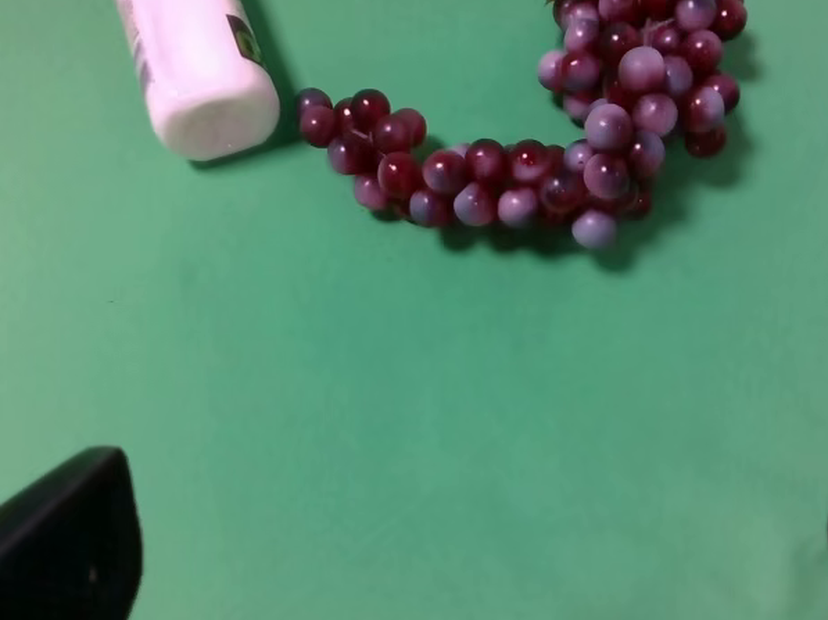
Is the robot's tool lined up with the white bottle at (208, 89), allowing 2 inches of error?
No
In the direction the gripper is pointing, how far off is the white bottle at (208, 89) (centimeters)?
22.2 centimeters
